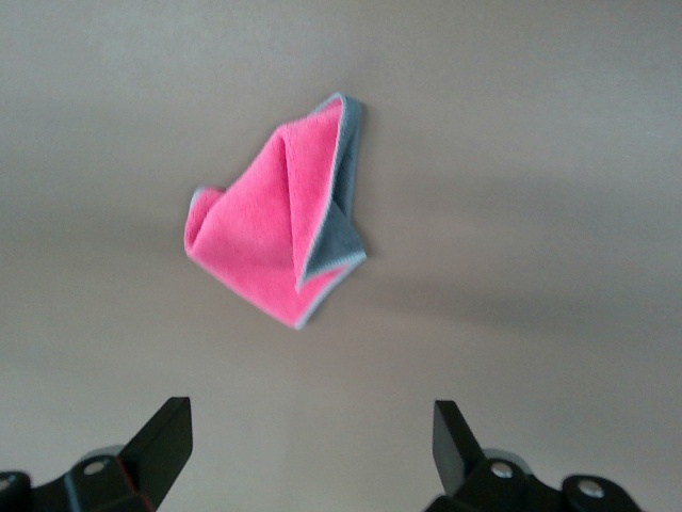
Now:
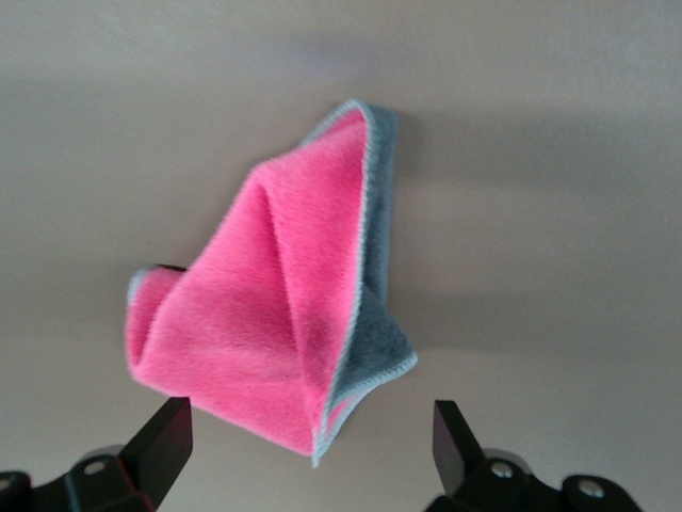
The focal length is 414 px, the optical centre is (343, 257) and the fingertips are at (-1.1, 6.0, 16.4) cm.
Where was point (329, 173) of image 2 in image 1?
[320, 132]
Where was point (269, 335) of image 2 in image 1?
[276, 232]
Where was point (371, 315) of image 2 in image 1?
[339, 223]
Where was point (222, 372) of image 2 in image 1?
[243, 258]
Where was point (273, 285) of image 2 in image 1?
[281, 200]
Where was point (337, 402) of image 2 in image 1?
[312, 274]
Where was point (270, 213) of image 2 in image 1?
[284, 154]
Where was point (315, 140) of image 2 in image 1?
[314, 113]
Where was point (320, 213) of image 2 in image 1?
[313, 156]
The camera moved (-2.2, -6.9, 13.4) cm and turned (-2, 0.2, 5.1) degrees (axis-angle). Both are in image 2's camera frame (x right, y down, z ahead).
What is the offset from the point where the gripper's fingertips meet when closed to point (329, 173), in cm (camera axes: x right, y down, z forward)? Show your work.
Match in image 1: (320, 132)
Lens distortion: small
Without the rotation = (320, 132) rotated by (2, -0.2, -5.1) degrees = (306, 119)
Disparity in y = 119 - 173 = -54 px
Pixels from centre = 119 - 257 = -138 px
Depth = (focal length * move down - pixels from centre * move ahead) / disparity = (414 * (-6.9) - (-138) * 13.4) / (-54) = (-2856.6 - (-1849.2)) / (-54) = -1007.4 / (-54) = 18.7 cm
Right of the camera = (x - centre x) * depth / focal length = (329 - 343) * 18.7 / 414 = -0.6 cm
Down from the camera = (y - centre y) * depth / focal length = (173 - 257) * 18.7 / 414 = -3.8 cm
Offset = (right, down, depth) - fingertips = (-0.6, -3.8, 18.7) - (-1.1, 6.0, 16.4) = (0.5, -9.8, 2.3) cm
Between the fingers? no
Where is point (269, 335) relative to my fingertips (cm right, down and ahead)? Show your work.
Match in image 1: (276, 232)
Lens distortion: small
Without the rotation = (276, 232) rotated by (2, -0.2, -5.1) degrees = (272, 224)
Disparity in y = 224 - 335 = -111 px
Pixels from centre = 224 - 257 = -33 px
Depth = (focal length * move down - pixels from centre * move ahead) / disparity = (414 * (-6.9) - (-33) * 13.4) / (-111) = (-2856.6 - (-442.2)) / (-111) = -2414.4 / (-111) = 21.8 cm
Right of the camera = (x - centre x) * depth / focal length = (269 - 343) * 21.8 / 414 = -3.9 cm
Down from the camera = (y - centre y) * depth / focal length = (335 - 257) * 21.8 / 414 = 4.1 cm
Offset = (right, down, depth) - fingertips = (-3.9, 4.1, 21.8) - (-1.1, 6.0, 16.4) = (-2.8, -1.9, 5.4) cm
Between the fingers? no
